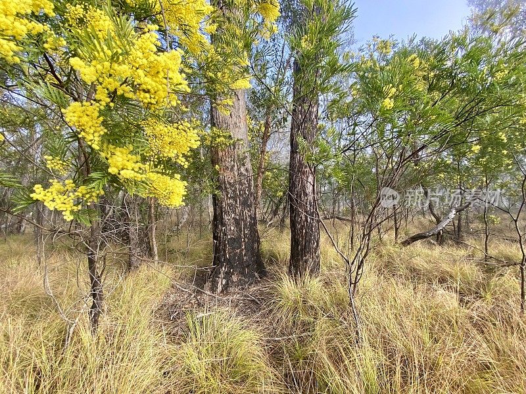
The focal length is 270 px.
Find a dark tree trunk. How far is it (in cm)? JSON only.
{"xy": [302, 182], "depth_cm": 379.3}
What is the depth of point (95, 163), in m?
2.121
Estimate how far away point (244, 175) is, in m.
4.078
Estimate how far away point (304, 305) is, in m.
3.446
